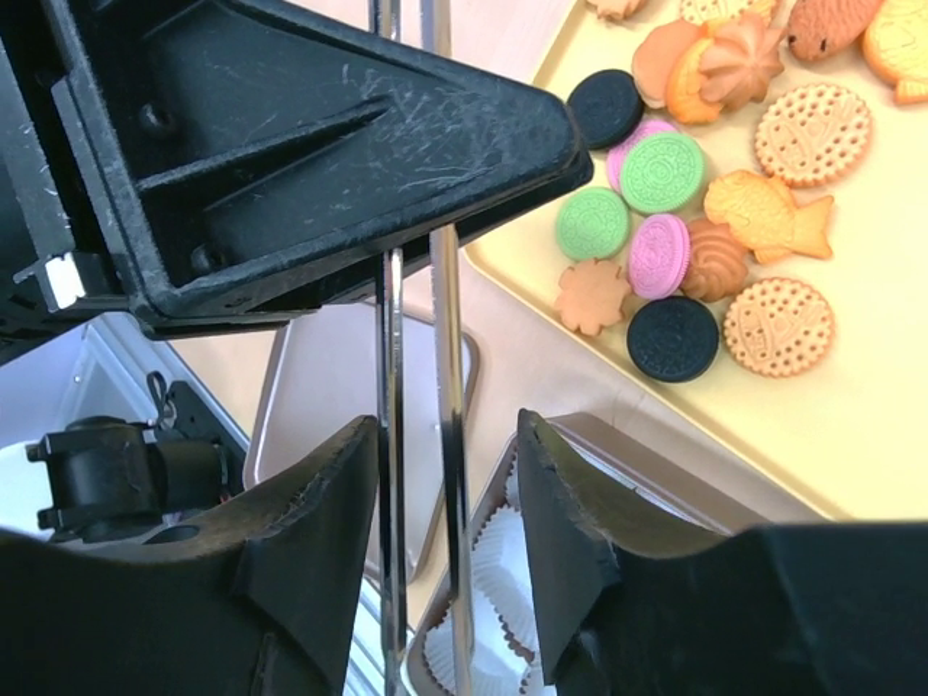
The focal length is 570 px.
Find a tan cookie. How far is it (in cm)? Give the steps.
Pixel: (777, 325)
Edge pixels: (779, 279), (779, 376)
Apparent span = 376 − 279 = 97 px
Physical span ≈ 4.7 cm
Depth = focal length × physical span / apparent span = 570 × 4.7 / 97 = 27.6 cm
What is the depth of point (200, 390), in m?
0.55
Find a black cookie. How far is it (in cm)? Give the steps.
Pixel: (672, 332)
Edge pixels: (627, 339), (718, 339)
Apparent span = 718 − 627 = 91 px
Physical span ≈ 4.6 cm
Depth = focal length × physical span / apparent span = 570 × 4.6 / 91 = 28.8 cm
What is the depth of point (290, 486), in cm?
9.5
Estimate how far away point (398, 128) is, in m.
0.11
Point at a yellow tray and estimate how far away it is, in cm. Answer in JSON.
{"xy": [835, 434], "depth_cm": 26.9}
